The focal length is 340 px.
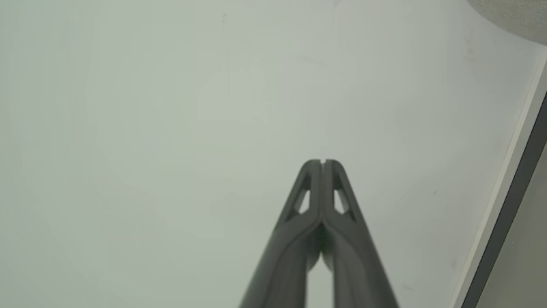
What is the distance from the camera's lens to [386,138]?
46.9 centimetres

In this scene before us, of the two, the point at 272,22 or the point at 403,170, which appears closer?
the point at 272,22

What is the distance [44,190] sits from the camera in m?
0.49

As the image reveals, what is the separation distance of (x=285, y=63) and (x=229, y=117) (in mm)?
100

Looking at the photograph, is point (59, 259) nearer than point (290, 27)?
No

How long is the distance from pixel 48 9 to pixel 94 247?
32.0 cm

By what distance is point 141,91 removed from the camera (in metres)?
0.41

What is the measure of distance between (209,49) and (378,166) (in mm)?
287

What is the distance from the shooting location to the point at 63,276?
54.5 cm

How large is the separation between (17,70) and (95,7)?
128 millimetres

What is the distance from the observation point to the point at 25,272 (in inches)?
21.44

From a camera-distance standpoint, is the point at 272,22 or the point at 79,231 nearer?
the point at 272,22

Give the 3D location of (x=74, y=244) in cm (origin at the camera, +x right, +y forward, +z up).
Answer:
(-27.5, 52.0, -12.5)

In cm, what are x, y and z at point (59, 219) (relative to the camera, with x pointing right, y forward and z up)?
(-28.7, 50.3, -8.7)

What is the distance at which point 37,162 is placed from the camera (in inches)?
18.43

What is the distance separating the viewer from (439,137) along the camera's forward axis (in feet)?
1.54

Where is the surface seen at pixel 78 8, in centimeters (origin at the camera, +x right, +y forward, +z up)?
(-21.3, 38.3, 16.0)

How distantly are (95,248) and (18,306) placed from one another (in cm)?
17.7

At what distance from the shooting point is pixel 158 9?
37.1 cm

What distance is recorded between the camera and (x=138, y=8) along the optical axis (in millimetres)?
371

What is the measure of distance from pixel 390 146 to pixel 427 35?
0.539ft
